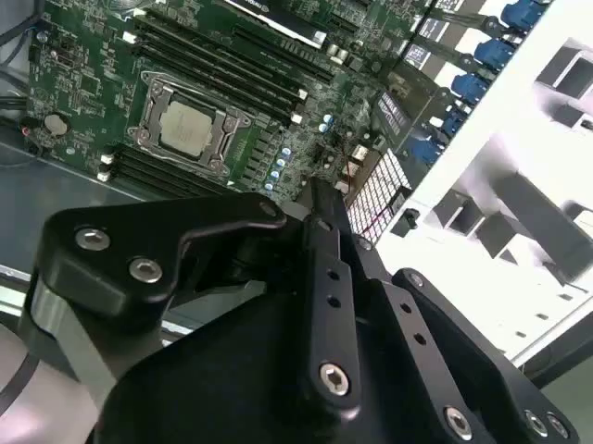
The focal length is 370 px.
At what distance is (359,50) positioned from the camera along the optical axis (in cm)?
30.2

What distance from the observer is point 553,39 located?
6.28 inches

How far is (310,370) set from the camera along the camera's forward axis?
0.205 feet

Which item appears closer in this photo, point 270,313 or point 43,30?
point 270,313

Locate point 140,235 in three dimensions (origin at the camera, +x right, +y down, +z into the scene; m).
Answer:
(-0.034, 0.003, 0.079)

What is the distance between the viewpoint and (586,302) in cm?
46.6

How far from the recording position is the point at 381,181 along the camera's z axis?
11.47 inches

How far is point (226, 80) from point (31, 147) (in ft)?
0.685

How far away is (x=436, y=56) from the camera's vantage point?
0.237 meters

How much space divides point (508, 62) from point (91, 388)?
0.196 meters

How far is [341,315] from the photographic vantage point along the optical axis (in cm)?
8.0

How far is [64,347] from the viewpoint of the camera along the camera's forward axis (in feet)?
0.238

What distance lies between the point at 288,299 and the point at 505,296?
1.544 feet

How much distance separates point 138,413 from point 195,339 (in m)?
0.018

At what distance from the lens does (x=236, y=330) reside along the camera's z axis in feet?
0.242

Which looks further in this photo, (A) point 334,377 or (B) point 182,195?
(B) point 182,195

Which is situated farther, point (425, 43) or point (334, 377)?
point (425, 43)

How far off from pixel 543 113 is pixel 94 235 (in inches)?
15.33

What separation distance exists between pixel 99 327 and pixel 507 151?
387 millimetres

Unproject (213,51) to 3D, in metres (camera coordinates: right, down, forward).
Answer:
(-0.068, -0.142, 0.306)

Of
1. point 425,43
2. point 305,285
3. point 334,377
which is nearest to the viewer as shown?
point 334,377

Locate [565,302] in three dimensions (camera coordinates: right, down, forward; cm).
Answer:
(34.9, 10.7, 46.8)

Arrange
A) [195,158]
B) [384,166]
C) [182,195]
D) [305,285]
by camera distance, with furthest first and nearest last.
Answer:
[182,195]
[195,158]
[384,166]
[305,285]
